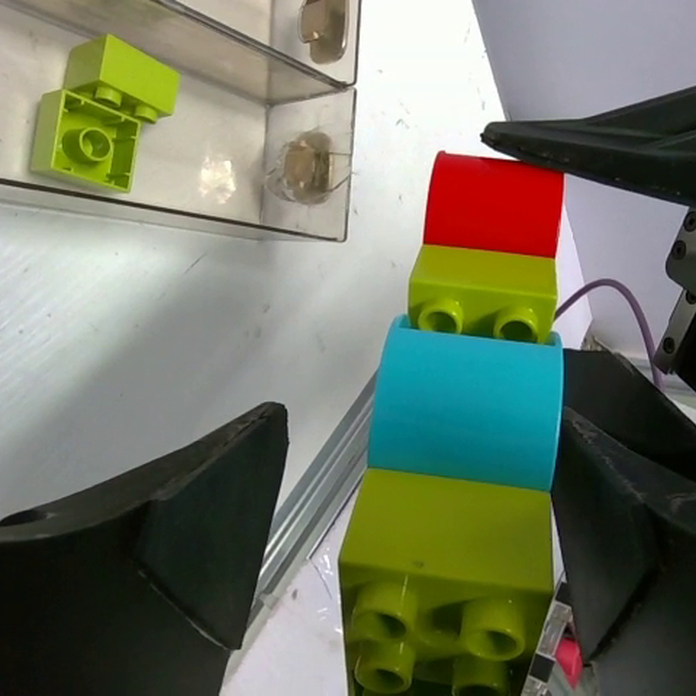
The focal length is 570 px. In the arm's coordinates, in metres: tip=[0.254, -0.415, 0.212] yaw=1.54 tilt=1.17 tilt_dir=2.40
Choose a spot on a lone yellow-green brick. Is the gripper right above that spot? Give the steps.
Lone yellow-green brick: pixel (97, 113)
Spot straight below the gripper: (68, 362)
Offset right in the picture: about 0.007 m
Offset up in the picture: about 0.106 m
Picture right, in the arm's axes = (cos(yaw), sin(yaw)) = (cos(1.54), sin(1.54)) = (0.031, 1.000)
Picture up, in the arm's axes = (-sin(yaw), cos(yaw)) = (-1.000, 0.031)
Move = offset right * picture right + offset up * picture up = 0.007 * (0.031, 1.000) + 0.106 * (-1.000, 0.031) = (-0.106, 0.010) m
Target = tip + move = (0.254, -0.415) + (-0.106, 0.010) = (0.148, -0.405) m
Length of the move = sqrt((-0.106)^2 + 0.010^2) = 0.106 m
Lined up (within 0.02 m)? 0.106 >= 0.02, so no
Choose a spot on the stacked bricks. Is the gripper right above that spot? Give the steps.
Stacked bricks: pixel (469, 435)
Spot straight below the gripper: (68, 362)
Offset right in the picture: about -0.037 m (measured in the arm's xy plane; from this camera angle, the point appears right of the landing spot)
Offset up in the picture: about 0.010 m (measured in the arm's xy plane; from this camera angle, the point appears below the landing spot)
Picture right, in the arm's axes = (cos(yaw), sin(yaw)) = (cos(1.54), sin(1.54)) = (0.031, 1.000)
Picture up, in the arm's axes = (-sin(yaw), cos(yaw)) = (-1.000, 0.031)
Move = offset right * picture right + offset up * picture up = -0.037 * (0.031, 1.000) + 0.010 * (-1.000, 0.031) = (-0.011, -0.037) m
Target = tip + move = (0.254, -0.415) + (-0.011, -0.037) = (0.243, -0.452) m
Length of the move = sqrt((-0.011)^2 + (-0.037)^2) = 0.039 m
Lined up (within 0.02 m)? 0.039 >= 0.02, so no
